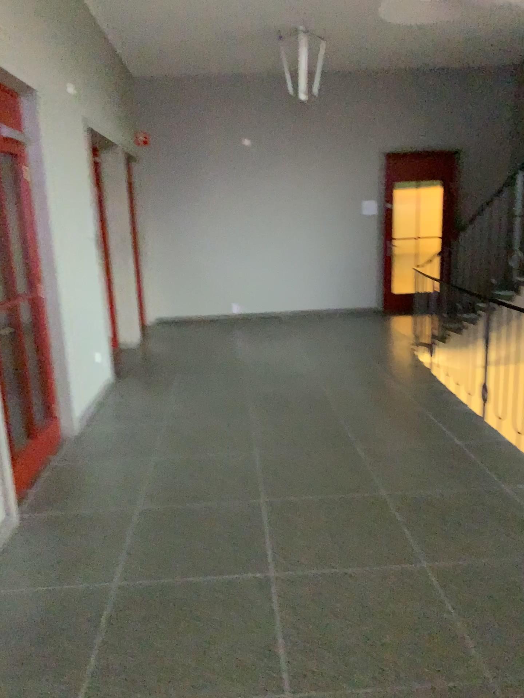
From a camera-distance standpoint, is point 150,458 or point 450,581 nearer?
point 450,581

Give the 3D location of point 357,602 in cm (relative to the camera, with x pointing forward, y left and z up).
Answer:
(236, -39, -107)

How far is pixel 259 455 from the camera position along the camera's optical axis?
3.85 metres

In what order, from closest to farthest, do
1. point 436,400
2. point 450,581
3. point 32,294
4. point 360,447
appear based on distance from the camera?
point 450,581
point 32,294
point 360,447
point 436,400

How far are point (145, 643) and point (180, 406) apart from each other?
278 cm

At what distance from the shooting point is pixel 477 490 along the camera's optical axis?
327 centimetres

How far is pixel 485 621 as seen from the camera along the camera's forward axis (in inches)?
87.5

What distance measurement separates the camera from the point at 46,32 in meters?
3.99

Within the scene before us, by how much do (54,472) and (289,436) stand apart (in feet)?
5.24

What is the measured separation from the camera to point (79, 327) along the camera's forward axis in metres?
4.64

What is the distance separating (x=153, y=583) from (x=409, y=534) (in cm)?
125

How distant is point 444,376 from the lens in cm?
494

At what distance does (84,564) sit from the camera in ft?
8.76

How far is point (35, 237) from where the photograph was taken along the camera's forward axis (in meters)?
3.76

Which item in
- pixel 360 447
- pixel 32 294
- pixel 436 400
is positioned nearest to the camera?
pixel 32 294

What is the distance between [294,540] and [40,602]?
1.17m

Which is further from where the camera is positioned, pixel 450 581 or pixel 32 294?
pixel 32 294

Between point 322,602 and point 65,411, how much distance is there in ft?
8.12

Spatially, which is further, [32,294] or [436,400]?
[436,400]

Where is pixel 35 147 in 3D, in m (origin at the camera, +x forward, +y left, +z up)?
(3.74, 1.46, 1.25)

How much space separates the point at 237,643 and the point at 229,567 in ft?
1.59

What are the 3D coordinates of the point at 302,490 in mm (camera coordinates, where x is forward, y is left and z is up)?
(3338, -243, -863)

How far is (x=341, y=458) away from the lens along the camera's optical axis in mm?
3768
